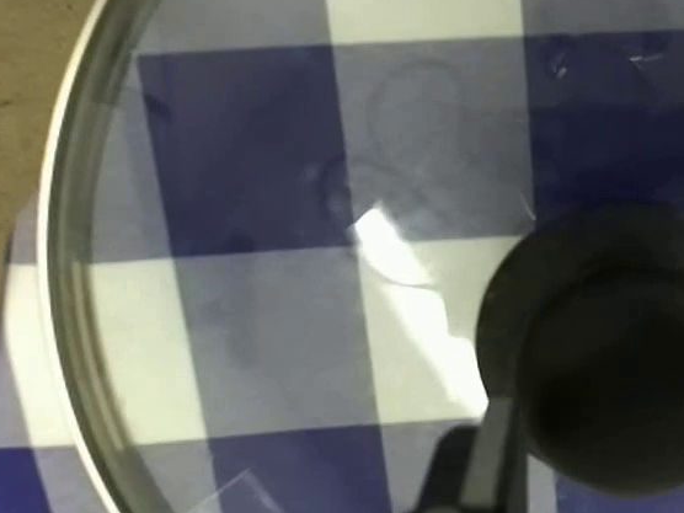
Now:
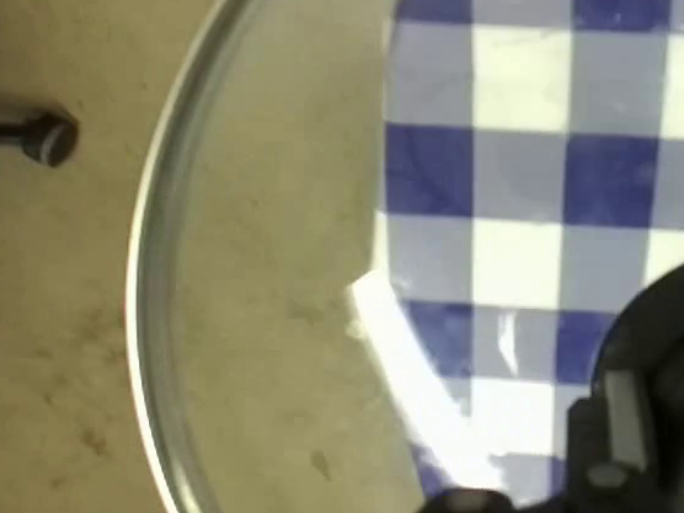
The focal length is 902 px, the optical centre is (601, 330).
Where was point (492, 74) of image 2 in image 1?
out of view
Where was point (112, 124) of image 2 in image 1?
out of view
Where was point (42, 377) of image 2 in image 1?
out of view
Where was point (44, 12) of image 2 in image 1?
out of view
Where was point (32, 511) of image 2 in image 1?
out of view
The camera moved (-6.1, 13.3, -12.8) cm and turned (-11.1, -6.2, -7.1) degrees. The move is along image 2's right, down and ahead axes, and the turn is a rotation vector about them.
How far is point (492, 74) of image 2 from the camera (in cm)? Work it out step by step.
In image 1: out of view, so can't triangulate
Depth ≈ 38.1 cm
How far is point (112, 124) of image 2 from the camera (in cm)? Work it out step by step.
In image 1: out of view, so can't triangulate
Depth ≈ 116.3 cm
